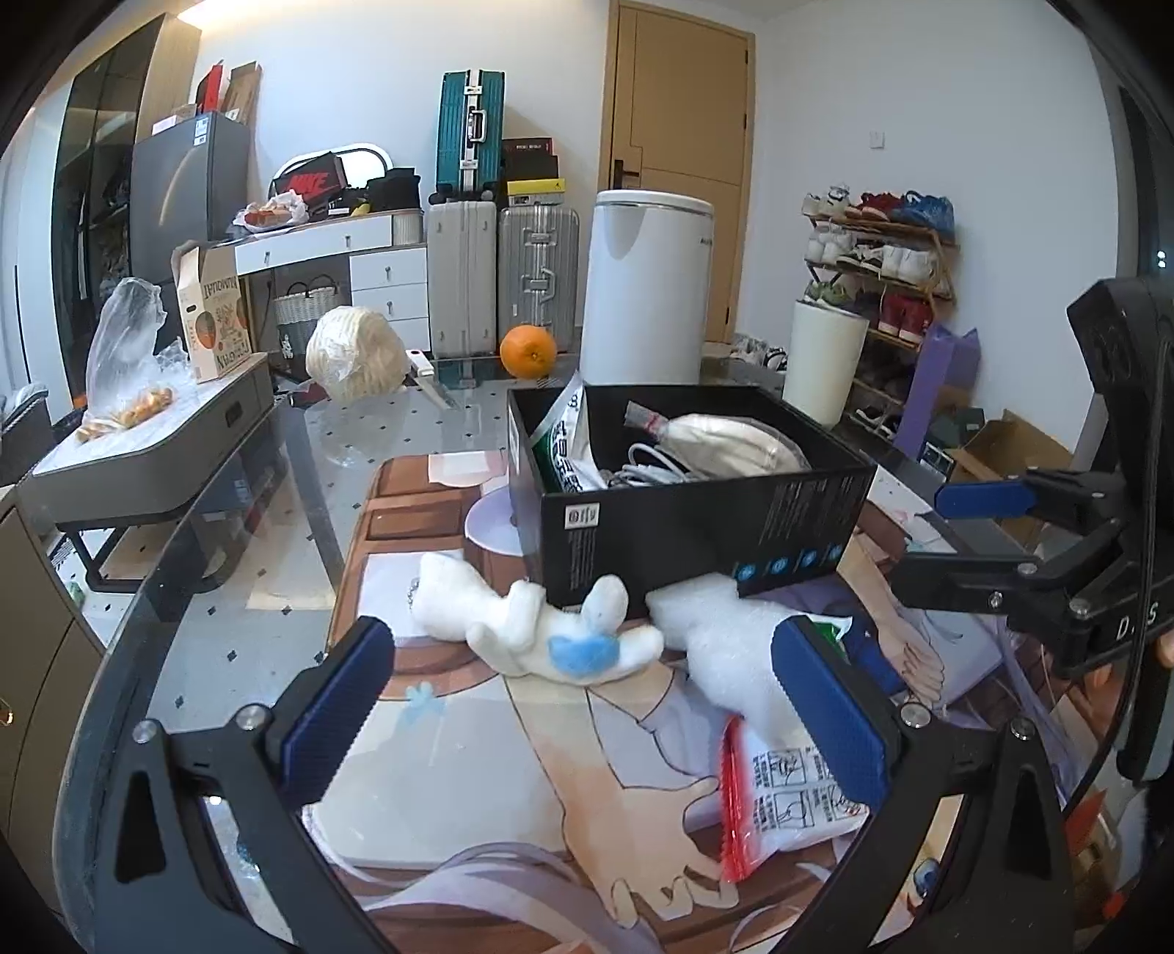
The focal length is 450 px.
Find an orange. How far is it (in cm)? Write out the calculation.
Location: (527, 349)
Edges: (500, 351), (556, 351)
Size in pixels = 556 − 500 = 56 px
Physical size ≈ 6.3 cm
Depth = focal length × physical size ÷ size in pixels = 450 × 6.3 ÷ 56 = 50.6 cm
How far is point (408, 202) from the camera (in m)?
1.546
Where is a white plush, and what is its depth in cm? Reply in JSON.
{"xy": [519, 634], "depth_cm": 16.0}
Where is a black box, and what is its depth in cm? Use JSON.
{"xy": [768, 531], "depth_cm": 20.1}
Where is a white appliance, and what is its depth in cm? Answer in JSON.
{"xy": [650, 263], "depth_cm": 41.3}
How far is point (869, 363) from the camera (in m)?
1.506
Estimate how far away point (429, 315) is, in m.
1.786
